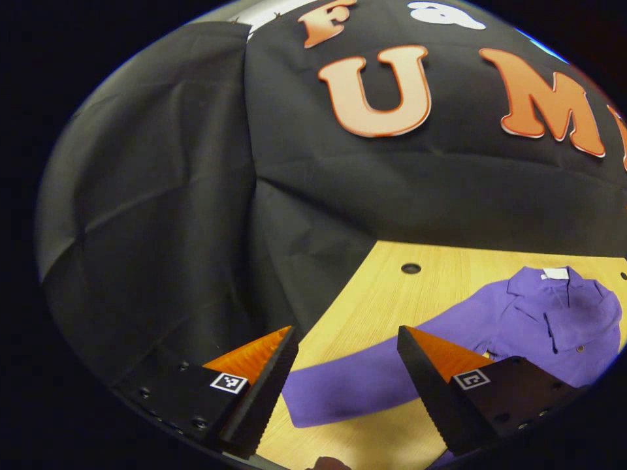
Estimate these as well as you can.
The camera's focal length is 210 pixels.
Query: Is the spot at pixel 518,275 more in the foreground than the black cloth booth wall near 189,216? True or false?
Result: true
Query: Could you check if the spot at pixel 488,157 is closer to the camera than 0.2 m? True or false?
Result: false
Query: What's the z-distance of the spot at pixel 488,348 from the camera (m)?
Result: 0.203 m or so.
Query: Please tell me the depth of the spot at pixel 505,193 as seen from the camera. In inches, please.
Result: About 14.8 in from the camera.
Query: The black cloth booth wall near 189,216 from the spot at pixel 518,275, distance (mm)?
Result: Around 990 mm, point to point.
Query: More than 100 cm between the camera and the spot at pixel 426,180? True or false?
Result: false
